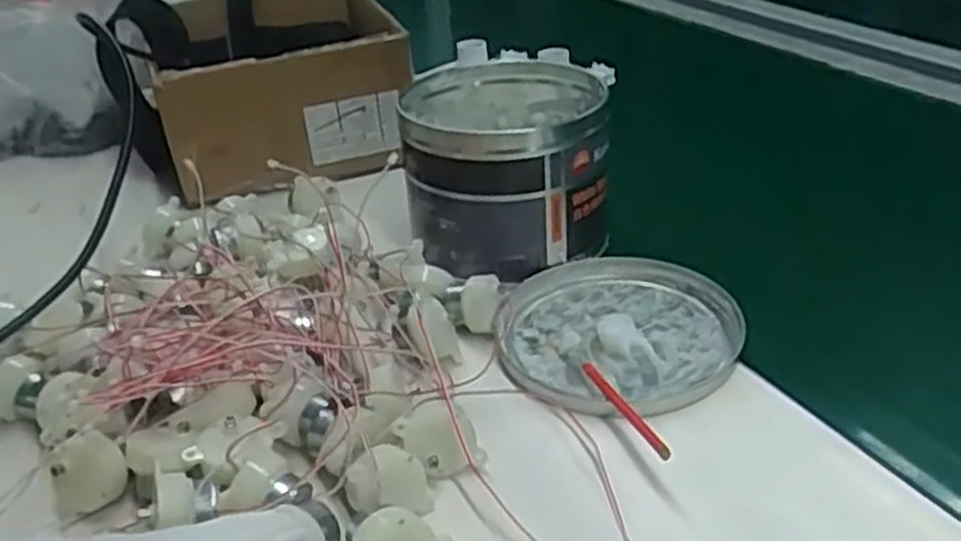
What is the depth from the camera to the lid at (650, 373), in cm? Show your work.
Opposite edges: (494, 332), (746, 332)
True size across the view: about 13.8 cm
Size in the image = 746 - 494 = 252 px
Focal length: about 850 px
Depth = focal length * true size / size in the image = 850 * 13.8 / 252 = 46.5 cm
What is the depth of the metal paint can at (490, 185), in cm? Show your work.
Opposite edges: (507, 61), (507, 282)
True size across the view: about 14.1 cm
Size in the image = 282 - 61 = 221 px
Depth = focal length * true size / size in the image = 850 * 14.1 / 221 = 54.2 cm
